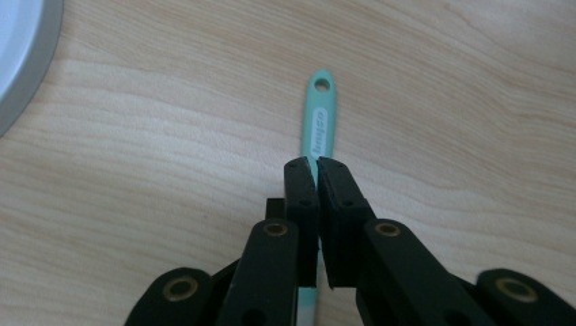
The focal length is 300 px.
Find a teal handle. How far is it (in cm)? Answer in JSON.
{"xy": [318, 131], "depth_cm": 14.1}
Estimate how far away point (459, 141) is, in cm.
14.7
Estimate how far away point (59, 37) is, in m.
0.149
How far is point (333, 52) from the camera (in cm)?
15.3
